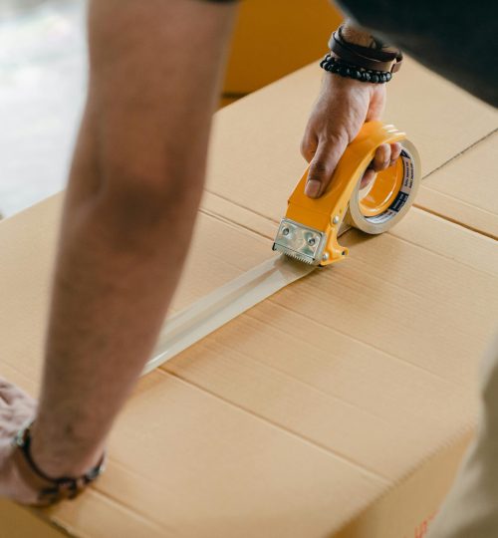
- the black beaded bracelet located at (x=354, y=71) depth value (m): 1.4
- d(the yellow tape dispenser located at (x=350, y=199), the clear tape strip located at (x=224, y=307)) (m): 0.2
- dist the brown leather bracelet located at (x=45, y=481) to the roll of packing tape located at (x=386, y=194) (m): 0.6
- measured depth of the brown leather bracelet located at (x=45, y=481) (m): 1.1
